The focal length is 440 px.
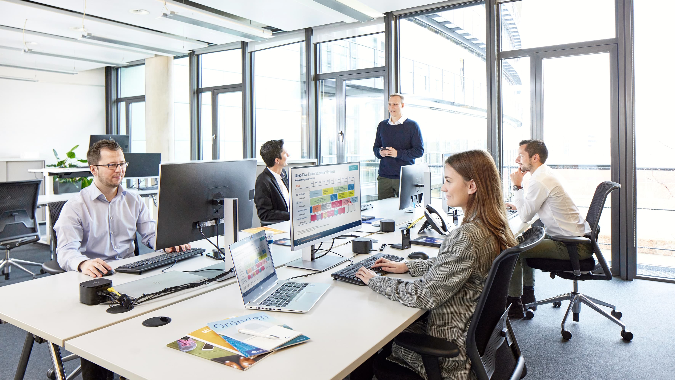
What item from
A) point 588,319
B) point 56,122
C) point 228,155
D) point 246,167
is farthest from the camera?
point 56,122

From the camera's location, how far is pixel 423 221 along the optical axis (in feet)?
10.3

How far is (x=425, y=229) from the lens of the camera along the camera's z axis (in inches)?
112

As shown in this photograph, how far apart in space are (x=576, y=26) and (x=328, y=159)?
3.32m

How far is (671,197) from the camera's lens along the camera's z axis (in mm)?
3996

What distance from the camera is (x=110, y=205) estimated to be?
7.69ft

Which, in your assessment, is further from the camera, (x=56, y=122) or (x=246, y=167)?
(x=56, y=122)

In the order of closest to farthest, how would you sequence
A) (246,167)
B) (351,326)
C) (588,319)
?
(351,326), (246,167), (588,319)

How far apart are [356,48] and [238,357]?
517 centimetres

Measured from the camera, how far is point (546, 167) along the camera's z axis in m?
3.22

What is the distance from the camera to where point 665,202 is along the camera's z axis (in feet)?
13.2

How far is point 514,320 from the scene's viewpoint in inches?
128

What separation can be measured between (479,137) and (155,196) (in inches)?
141

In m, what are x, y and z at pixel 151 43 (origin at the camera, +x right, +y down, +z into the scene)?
(-2.83, -2.23, 6.75)

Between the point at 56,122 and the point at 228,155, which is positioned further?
the point at 56,122

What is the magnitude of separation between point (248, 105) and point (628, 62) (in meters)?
4.94

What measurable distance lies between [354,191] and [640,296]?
2.91 meters

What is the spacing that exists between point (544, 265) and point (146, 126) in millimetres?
6948

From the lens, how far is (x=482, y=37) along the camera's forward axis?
475 centimetres

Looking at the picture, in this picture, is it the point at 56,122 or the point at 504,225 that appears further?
the point at 56,122

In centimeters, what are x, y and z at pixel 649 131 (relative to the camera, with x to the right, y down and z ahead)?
(284, -53, 404)

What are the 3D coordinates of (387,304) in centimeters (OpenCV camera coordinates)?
(18, 41, 159)

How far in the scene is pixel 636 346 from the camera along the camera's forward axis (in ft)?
9.11
